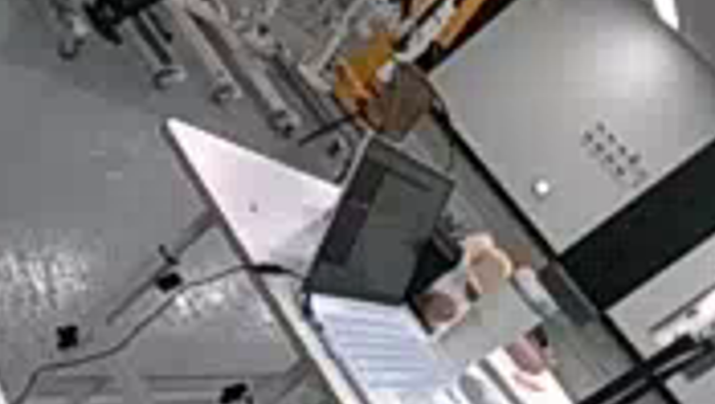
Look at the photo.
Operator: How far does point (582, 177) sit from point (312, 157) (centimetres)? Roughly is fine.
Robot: 442 cm
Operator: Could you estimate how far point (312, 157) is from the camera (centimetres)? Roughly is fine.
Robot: 484 cm
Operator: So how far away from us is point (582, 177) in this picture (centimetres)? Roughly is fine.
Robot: 864 cm
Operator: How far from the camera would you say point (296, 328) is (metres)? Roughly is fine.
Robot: 1.10 m
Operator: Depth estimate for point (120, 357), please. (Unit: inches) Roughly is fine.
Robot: 53 in
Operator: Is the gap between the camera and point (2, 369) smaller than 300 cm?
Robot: Yep
